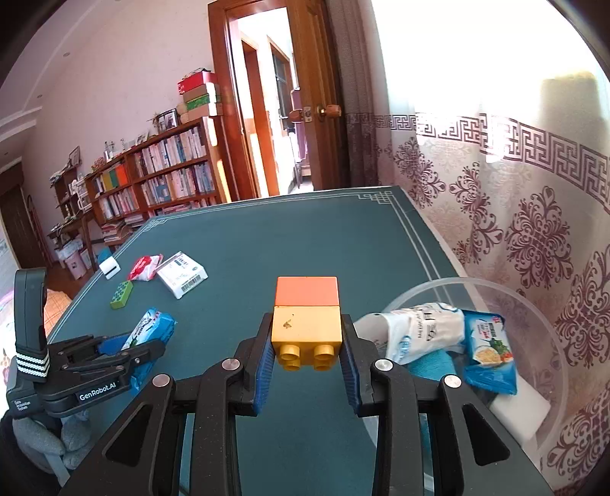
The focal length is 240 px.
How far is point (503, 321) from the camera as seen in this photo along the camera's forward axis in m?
0.172

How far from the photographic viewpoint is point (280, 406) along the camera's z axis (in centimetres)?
18.1

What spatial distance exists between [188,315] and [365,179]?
941 mm

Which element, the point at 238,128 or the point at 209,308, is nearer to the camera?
the point at 209,308

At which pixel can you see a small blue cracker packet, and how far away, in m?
[487,343], 0.156 m

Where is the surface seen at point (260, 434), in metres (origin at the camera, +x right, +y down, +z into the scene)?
(-0.039, 0.152, 0.160)

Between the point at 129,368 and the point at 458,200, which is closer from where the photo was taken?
the point at 129,368

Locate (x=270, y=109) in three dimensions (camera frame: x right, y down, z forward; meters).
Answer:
(-0.420, -1.806, 2.413)

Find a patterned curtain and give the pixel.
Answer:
[533,237]

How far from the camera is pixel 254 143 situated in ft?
5.159

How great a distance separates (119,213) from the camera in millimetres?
1664

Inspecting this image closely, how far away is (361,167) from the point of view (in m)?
0.992

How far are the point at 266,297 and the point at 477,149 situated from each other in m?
0.442

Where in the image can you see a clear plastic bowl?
[549,331]

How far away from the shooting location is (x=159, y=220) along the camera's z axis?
2.071 ft

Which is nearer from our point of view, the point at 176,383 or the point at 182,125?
the point at 176,383

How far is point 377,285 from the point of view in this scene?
0.291 m

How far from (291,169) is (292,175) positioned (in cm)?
9.9

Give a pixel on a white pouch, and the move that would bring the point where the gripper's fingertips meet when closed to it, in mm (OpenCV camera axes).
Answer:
[419, 331], offset (79, 15, 17)

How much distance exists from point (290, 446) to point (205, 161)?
1.588 meters

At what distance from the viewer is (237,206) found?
0.591 meters
